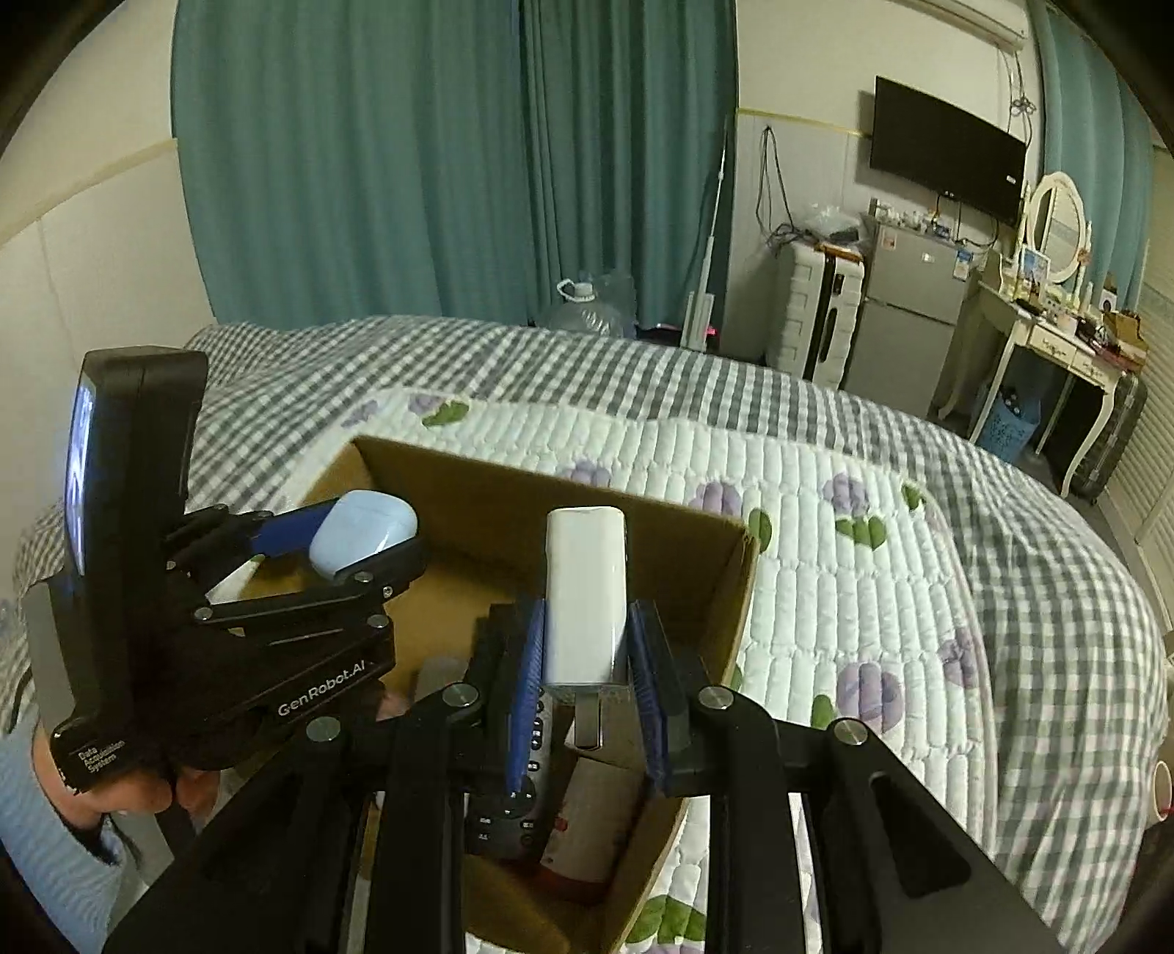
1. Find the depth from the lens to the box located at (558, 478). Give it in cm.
The box located at (558, 478) sits about 20.4 cm away.
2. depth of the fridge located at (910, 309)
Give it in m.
That's 1.220 m.
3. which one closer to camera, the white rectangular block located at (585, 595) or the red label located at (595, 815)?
The white rectangular block, by the look of it.
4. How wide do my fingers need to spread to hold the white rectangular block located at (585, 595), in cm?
That'd be about 2.2 cm.
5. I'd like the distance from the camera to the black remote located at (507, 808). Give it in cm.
Its depth is about 18.9 cm.
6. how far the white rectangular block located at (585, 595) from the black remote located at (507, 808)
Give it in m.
Close to 0.157 m.
